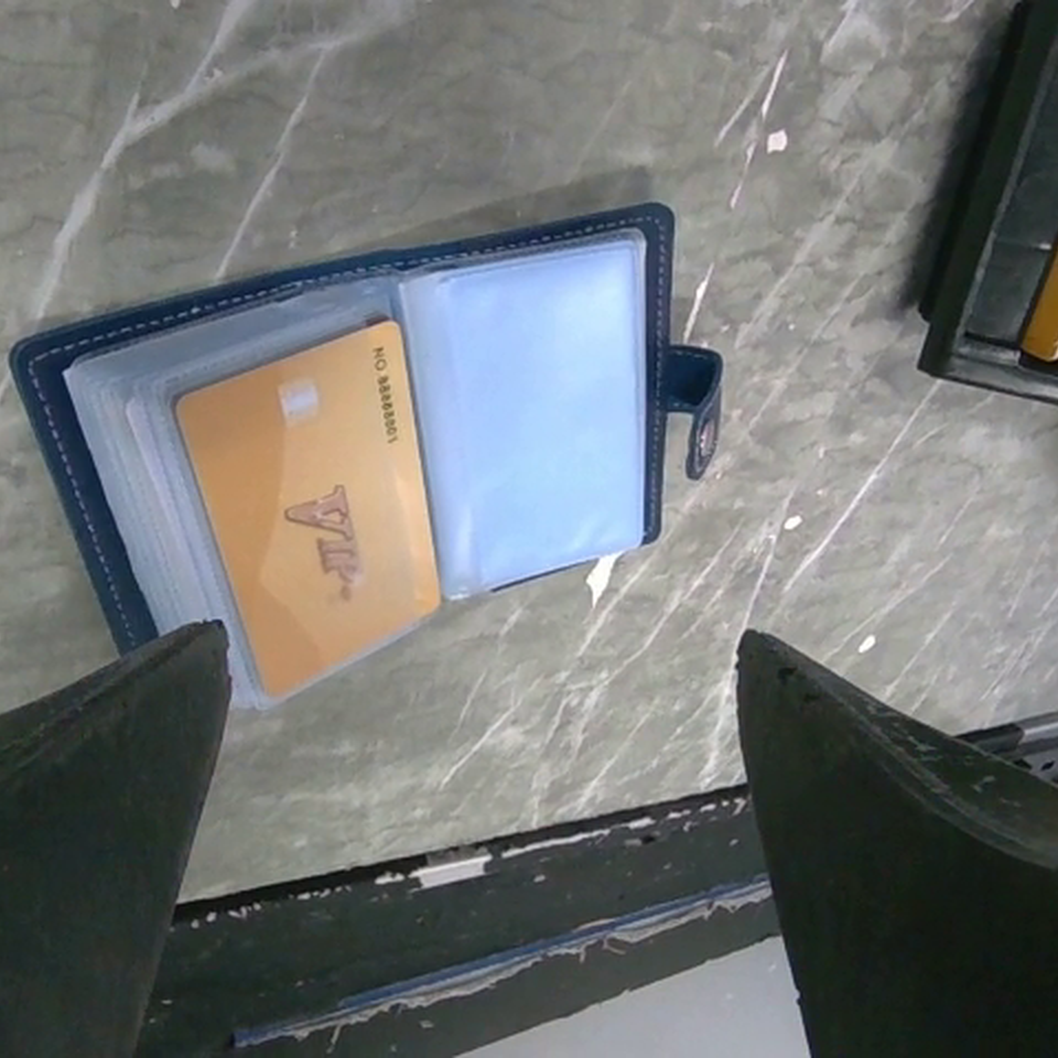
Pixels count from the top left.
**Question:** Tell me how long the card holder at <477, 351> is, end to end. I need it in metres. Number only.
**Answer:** 0.155

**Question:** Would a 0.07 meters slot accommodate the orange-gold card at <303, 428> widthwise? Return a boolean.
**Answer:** True

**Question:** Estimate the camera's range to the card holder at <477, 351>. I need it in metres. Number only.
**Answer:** 0.234

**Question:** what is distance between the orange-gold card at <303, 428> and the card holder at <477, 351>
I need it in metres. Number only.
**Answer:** 0.049

